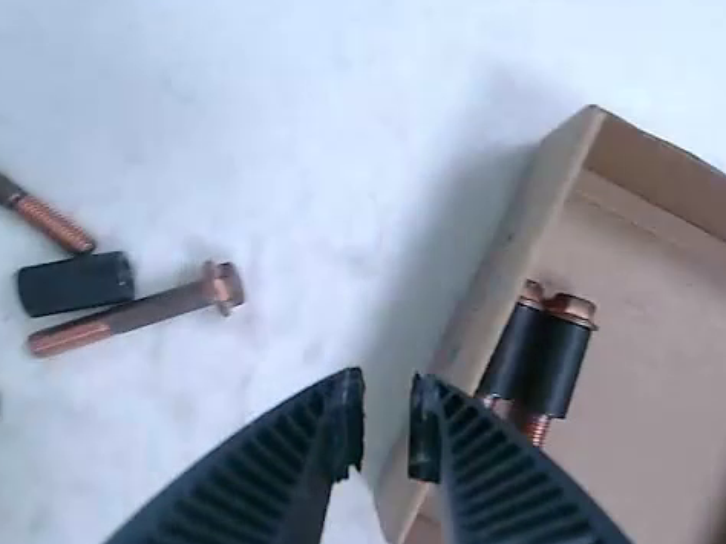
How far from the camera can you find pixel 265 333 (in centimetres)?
24.5

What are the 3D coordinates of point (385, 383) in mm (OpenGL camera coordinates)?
(8, -40, -248)

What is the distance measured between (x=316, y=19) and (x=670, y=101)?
135 millimetres

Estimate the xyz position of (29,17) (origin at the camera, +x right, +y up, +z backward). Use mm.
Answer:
(-111, 85, -239)

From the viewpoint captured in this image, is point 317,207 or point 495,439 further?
point 317,207

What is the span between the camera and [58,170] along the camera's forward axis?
24.0cm

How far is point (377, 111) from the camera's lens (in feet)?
0.805

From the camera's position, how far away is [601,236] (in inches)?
9.83

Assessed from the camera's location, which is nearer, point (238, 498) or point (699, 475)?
point (238, 498)

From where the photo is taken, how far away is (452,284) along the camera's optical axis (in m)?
0.249

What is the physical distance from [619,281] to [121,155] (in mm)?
182

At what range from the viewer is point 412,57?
0.245m

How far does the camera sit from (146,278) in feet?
0.794

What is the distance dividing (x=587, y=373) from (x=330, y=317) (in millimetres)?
97

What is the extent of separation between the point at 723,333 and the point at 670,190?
0.061 metres

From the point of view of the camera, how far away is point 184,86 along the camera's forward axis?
0.242 meters

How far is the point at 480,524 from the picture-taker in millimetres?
89

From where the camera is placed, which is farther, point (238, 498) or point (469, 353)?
point (469, 353)

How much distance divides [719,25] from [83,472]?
0.283 metres

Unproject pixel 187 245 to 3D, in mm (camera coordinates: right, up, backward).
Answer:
(-60, 9, -243)

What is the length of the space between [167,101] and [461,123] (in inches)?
4.02
